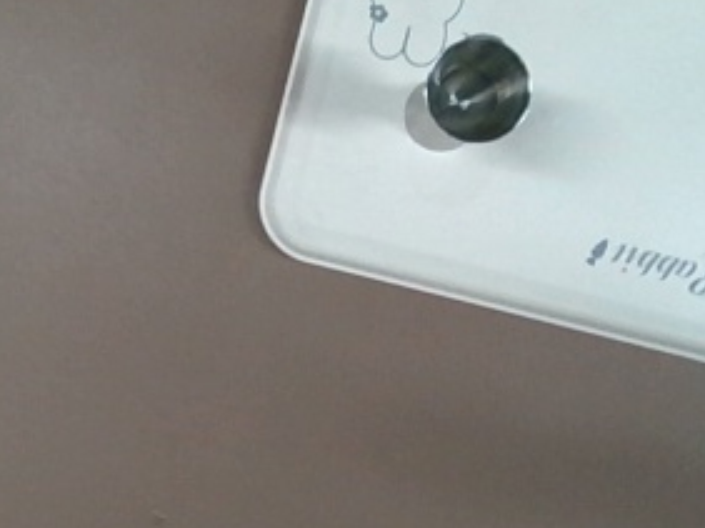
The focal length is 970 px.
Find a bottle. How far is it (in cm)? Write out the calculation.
Pixel: (476, 86)
Endpoints: (477, 36), (477, 141)
Apparent size = 141 - 36 = 105 px
True size ~ 4.9 cm
Depth = focal length * true size / apparent size = 970 * 4.9 / 105 = 45.3 cm
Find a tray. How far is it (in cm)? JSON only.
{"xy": [656, 103], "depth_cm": 54.4}
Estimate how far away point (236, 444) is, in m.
0.563
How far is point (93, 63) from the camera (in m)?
0.550
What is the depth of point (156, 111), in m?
0.551
